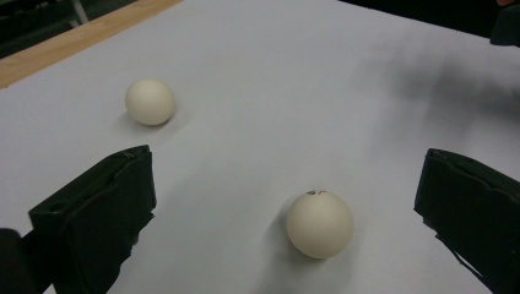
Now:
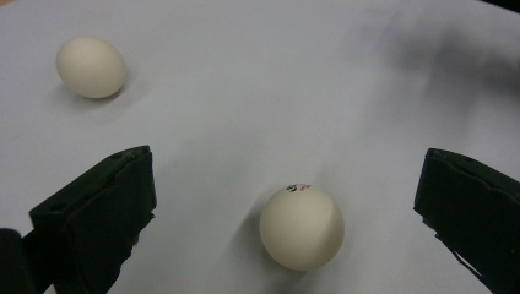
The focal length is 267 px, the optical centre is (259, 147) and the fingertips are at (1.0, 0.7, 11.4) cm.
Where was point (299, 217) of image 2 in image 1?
[317, 213]
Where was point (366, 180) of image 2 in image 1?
[373, 191]
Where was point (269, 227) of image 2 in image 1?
[293, 223]
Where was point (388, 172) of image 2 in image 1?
[392, 183]
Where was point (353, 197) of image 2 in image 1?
[363, 204]
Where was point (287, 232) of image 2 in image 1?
[309, 224]
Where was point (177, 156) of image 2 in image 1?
[215, 170]
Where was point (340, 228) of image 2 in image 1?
[350, 223]
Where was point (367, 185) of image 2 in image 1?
[374, 195]
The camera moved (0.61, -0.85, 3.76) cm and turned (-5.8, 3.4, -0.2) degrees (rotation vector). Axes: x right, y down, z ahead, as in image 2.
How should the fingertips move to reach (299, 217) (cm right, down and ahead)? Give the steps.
Same point in image 1: (317, 213)
Lens distortion: small
With the camera's turn undone = (317, 213) rotated by (5.8, -3.4, 0.2) degrees = (299, 185)
Disparity in y = 185 - 217 = -32 px
Pixels from centre = 185 - 147 = 38 px
Depth = (focal length * move down - pixels from centre * move ahead) / disparity = (267 * (-0.85) - 38 * 3.76) / (-32) = (-226.95 - 142.88) / (-32) = -369.83 / (-32) = 11.6 cm
Right of the camera = (x - centre x) * depth / focal length = (299 - 259) * 11.6 / 267 = 1.7 cm
Down from the camera = (y - centre y) * depth / focal length = (217 - 147) * 11.6 / 267 = 3.0 cm
From the fingertips = (right, down, depth) - fingertips = (1.7, 3.0, 11.6) - (1.0, 0.7, 11.4) = (0.7, 2.3, 0.2) cm
Between the fingers? no
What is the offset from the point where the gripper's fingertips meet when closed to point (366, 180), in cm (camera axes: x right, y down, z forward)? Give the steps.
Same point in image 1: (373, 191)
Lens distortion: small
With the camera's turn undone = (373, 191) rotated by (5.8, -3.4, 0.2) degrees = (353, 163)
Disparity in y = 163 - 180 = -17 px
Pixels from centre = 163 - 147 = 16 px
Depth = (focal length * move down - pixels from centre * move ahead) / disparity = (267 * (-0.85) - 16 * 3.76) / (-17) = (-226.95 - 60.16) / (-17) = -287.11 / (-17) = 16.9 cm
Right of the camera = (x - centre x) * depth / focal length = (366 - 259) * 16.9 / 267 = 6.8 cm
Down from the camera = (y - centre y) * depth / focal length = (180 - 147) * 16.9 / 267 = 2.1 cm
From the fingertips = (right, down, depth) - fingertips = (6.8, 2.1, 16.9) - (1.0, 0.7, 11.4) = (5.8, 1.4, 5.5) cm
Between the fingers? no
